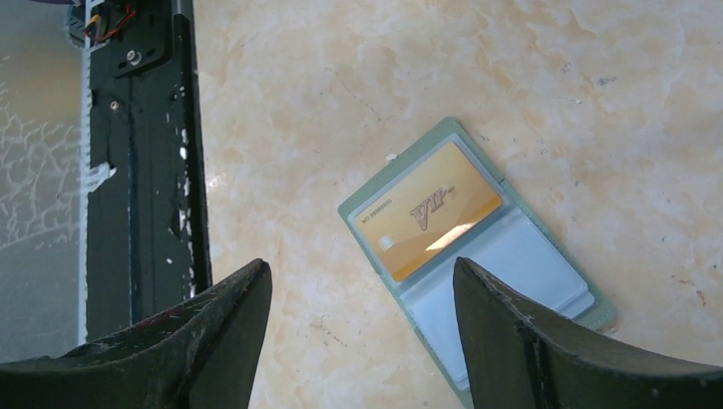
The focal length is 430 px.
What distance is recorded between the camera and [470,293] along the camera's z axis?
0.12 meters

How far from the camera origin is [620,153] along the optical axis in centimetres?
25.4

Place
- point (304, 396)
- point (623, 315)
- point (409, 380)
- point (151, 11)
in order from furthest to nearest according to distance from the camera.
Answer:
point (151, 11)
point (304, 396)
point (409, 380)
point (623, 315)

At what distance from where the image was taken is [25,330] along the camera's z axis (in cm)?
40.7

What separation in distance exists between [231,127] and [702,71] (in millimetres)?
335

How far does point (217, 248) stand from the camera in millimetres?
352

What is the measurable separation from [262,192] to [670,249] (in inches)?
10.94

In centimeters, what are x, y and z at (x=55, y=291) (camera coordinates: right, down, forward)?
(-28.3, 8.1, 40.2)

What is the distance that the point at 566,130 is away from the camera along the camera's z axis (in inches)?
10.55

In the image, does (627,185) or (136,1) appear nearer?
(627,185)

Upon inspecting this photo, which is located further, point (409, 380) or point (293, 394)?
point (293, 394)

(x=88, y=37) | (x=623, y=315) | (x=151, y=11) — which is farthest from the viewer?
(x=88, y=37)

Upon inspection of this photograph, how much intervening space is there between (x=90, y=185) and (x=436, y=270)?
342mm

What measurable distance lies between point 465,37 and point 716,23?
0.15 meters

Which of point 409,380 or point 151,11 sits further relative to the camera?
point 151,11

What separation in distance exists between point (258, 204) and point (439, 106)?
15.9 centimetres

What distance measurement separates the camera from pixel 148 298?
0.36 m

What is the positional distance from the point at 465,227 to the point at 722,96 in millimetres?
164

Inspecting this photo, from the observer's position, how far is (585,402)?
0.06 metres

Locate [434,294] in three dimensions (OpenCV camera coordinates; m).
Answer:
(0.046, 0.057, 0.269)

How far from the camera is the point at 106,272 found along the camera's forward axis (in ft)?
1.26

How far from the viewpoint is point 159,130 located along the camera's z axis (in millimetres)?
400

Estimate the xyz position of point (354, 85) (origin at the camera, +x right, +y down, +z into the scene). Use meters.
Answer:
(-0.005, -0.092, 0.334)
